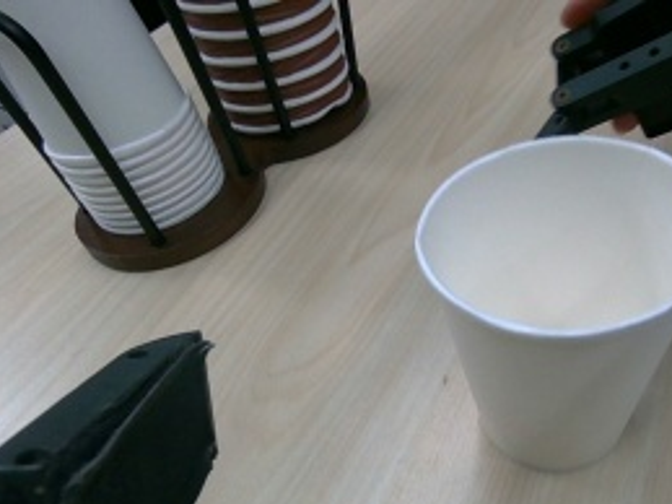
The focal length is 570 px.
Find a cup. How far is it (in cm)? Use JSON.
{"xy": [574, 229], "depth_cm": 18.2}
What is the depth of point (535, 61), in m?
0.383
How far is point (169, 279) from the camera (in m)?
0.286
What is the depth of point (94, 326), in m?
0.271
